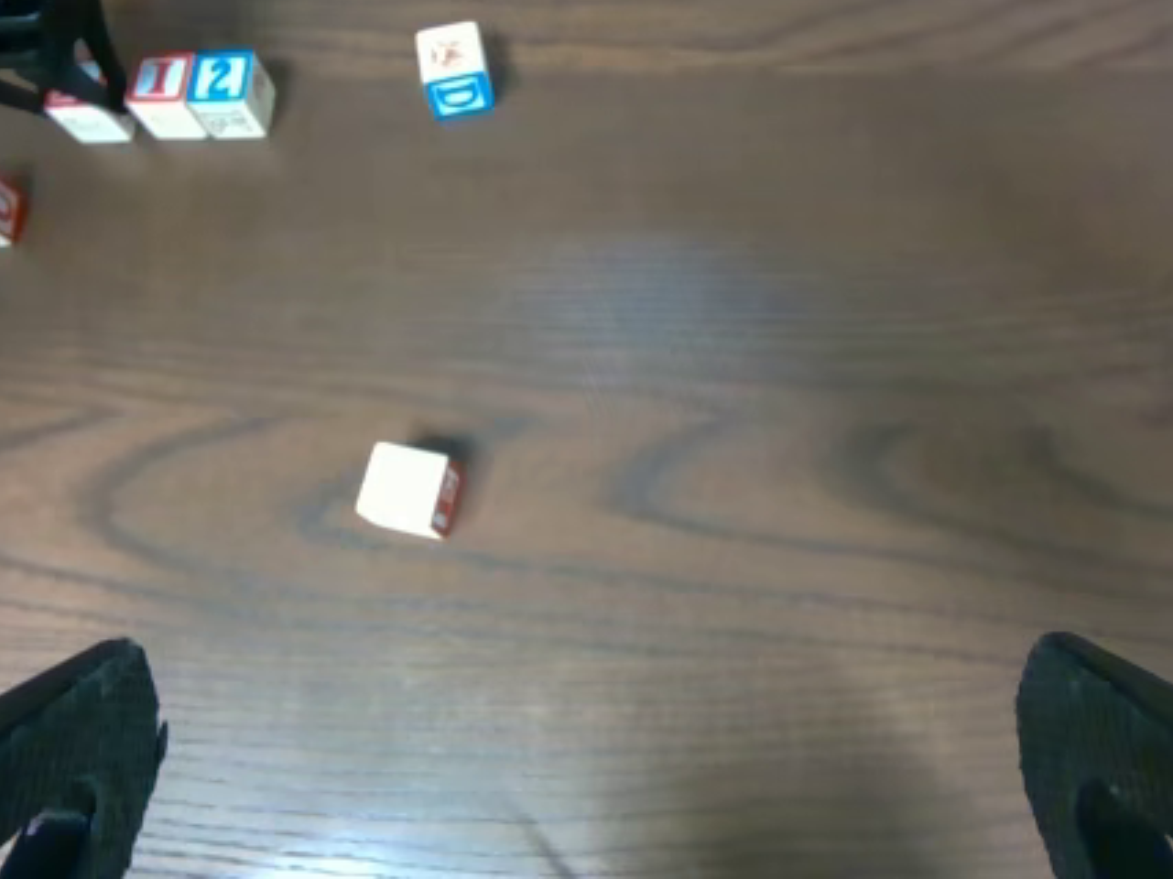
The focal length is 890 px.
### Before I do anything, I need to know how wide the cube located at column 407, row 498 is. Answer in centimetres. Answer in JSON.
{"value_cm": 3.8}

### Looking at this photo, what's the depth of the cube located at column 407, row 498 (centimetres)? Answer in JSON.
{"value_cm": 35.2}

